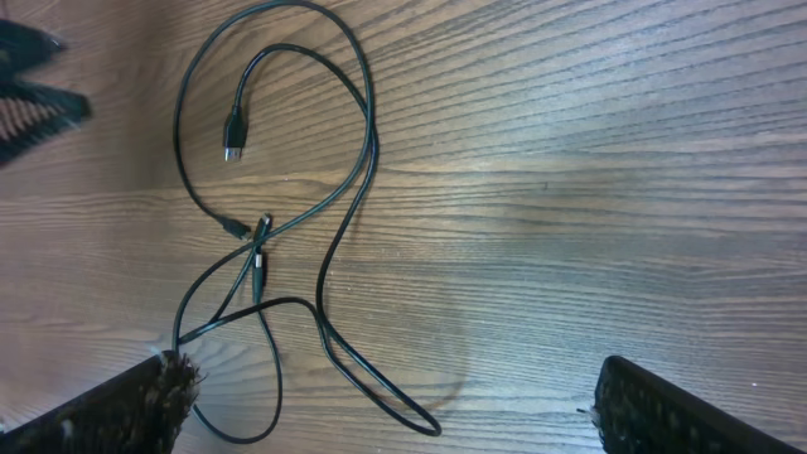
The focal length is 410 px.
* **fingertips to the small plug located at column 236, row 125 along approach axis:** 10.9 inches
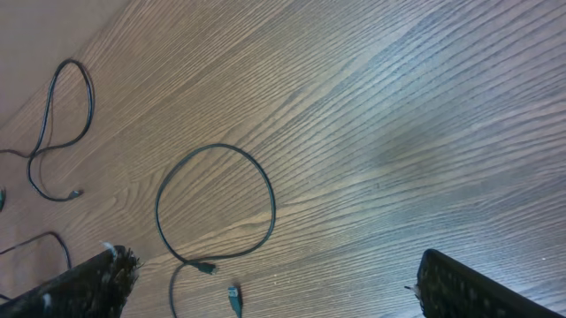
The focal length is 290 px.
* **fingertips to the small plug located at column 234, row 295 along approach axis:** 8.3 inches
